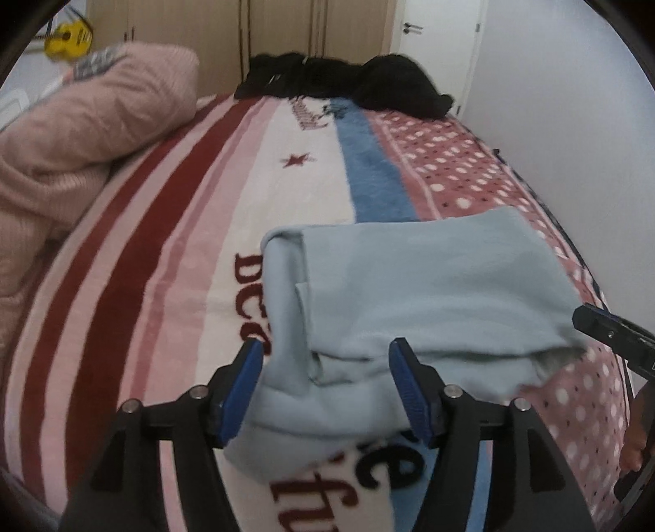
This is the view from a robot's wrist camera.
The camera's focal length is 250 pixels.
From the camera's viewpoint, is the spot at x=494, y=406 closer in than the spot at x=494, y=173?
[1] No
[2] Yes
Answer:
2
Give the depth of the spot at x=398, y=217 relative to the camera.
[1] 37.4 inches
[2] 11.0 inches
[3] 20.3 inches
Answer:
2
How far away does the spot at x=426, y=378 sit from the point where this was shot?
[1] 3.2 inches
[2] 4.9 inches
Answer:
1
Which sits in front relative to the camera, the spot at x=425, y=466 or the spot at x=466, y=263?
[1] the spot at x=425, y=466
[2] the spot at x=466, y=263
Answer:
1
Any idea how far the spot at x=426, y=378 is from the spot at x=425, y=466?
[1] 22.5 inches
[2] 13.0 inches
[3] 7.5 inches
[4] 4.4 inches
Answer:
4
